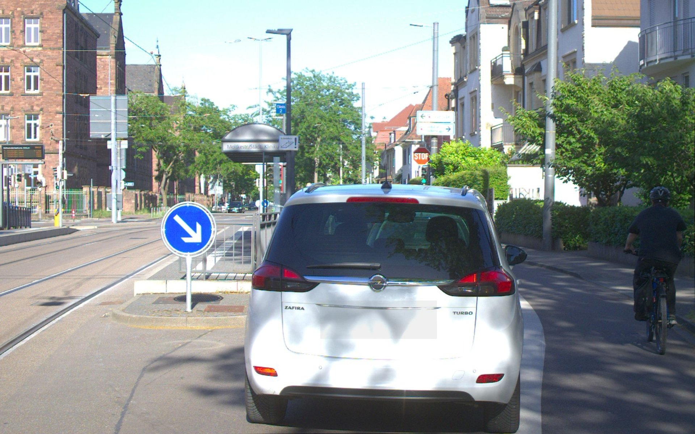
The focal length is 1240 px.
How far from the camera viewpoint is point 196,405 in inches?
358

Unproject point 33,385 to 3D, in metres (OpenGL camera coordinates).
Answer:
(-2.55, -1.40, -10.13)

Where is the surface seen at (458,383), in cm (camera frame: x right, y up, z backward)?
(68, -101, -739)

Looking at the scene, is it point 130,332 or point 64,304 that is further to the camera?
point 64,304

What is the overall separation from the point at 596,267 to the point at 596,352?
571 inches

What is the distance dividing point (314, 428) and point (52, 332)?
272 inches

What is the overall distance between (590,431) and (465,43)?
68.4 meters

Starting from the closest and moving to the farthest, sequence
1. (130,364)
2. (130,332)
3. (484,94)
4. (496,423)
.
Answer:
1. (496,423)
2. (130,364)
3. (130,332)
4. (484,94)

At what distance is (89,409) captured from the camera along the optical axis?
29.3 feet

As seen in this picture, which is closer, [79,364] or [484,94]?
[79,364]

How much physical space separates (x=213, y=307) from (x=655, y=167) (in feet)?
54.2

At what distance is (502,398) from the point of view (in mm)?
7389

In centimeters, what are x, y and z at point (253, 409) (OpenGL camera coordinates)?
(-59, -126, -795)

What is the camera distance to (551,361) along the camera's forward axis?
472 inches

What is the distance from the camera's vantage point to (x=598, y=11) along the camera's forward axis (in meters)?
49.4

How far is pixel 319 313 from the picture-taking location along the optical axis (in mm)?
7582

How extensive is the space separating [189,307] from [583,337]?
187 inches

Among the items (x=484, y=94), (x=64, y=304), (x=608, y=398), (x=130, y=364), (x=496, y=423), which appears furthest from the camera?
(x=484, y=94)

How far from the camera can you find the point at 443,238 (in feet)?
25.0

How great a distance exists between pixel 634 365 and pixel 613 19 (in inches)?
1551

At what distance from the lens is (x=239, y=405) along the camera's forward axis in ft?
30.4

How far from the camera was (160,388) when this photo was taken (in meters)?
9.88

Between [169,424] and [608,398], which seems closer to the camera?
[169,424]
